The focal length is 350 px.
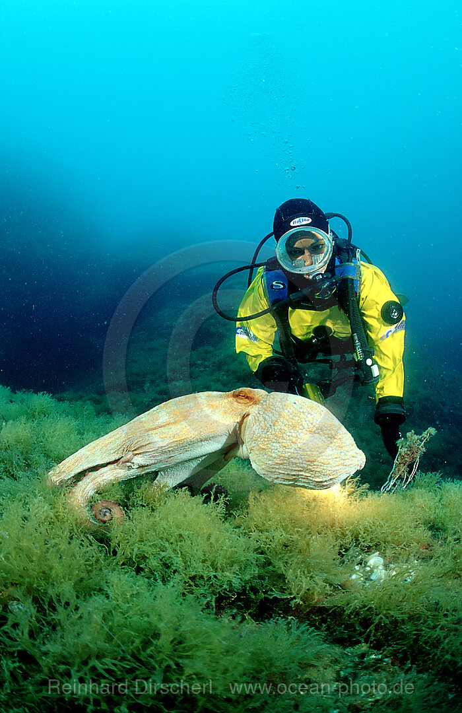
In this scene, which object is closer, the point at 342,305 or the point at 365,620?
the point at 365,620

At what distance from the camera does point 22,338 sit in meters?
24.8

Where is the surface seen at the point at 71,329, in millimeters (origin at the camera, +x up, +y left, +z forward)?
(2168, 12619, 27812)

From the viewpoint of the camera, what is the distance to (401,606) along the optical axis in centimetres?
205

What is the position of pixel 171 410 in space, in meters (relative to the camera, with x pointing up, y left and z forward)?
(-0.43, 0.47, 2.79)

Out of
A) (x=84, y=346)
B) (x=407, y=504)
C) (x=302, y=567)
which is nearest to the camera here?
(x=302, y=567)

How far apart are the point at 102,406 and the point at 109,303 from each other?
1005 inches

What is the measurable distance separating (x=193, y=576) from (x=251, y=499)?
0.75m

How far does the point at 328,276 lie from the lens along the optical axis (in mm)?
4316

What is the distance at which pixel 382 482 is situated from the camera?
7.16 meters

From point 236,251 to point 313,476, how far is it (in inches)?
250

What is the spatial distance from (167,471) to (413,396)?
1072 cm

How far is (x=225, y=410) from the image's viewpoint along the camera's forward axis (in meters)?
2.73

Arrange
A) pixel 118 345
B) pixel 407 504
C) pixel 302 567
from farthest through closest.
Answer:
pixel 118 345, pixel 407 504, pixel 302 567

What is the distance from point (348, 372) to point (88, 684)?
4.68 m

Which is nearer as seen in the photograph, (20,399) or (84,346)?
(20,399)

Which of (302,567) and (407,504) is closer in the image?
(302,567)

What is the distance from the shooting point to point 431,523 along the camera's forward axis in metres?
3.34

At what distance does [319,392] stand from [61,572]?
4.28 metres

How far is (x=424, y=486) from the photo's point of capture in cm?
427

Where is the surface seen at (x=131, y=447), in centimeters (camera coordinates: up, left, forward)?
(-69, 76, 268)

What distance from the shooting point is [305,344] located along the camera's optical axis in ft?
17.4

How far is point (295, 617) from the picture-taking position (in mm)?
2121
